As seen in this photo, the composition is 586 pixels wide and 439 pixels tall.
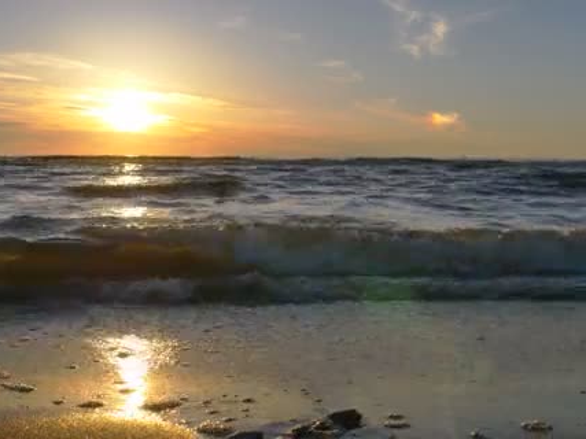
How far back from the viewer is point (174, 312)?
20.5 feet

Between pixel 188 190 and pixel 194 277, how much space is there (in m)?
9.61

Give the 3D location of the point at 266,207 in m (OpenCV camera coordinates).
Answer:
(-0.46, -0.21, 13.20)

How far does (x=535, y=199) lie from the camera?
1577 centimetres

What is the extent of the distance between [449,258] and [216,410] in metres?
5.05

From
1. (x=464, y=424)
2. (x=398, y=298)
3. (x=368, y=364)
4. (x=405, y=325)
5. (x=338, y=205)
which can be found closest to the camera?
(x=464, y=424)

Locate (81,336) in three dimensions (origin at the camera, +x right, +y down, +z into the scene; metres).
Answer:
(-1.53, 0.85, 5.35)

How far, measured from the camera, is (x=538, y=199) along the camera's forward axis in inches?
624

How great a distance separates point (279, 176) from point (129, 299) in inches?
575

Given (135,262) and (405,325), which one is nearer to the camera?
(405,325)

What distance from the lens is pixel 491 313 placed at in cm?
628

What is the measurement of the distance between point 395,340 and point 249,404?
162cm

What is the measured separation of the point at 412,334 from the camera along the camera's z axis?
216 inches

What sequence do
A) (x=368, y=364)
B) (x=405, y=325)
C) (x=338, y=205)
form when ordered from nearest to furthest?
(x=368, y=364), (x=405, y=325), (x=338, y=205)

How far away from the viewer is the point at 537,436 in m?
3.59

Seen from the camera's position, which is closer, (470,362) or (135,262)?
(470,362)

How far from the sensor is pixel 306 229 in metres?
8.79

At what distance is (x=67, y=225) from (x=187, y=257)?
2.60 meters

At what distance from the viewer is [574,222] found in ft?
39.0

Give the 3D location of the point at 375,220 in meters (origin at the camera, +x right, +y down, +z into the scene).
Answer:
(1.23, 0.01, 11.21)

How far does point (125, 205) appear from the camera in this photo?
13840 mm

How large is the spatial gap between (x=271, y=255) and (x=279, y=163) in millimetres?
20063
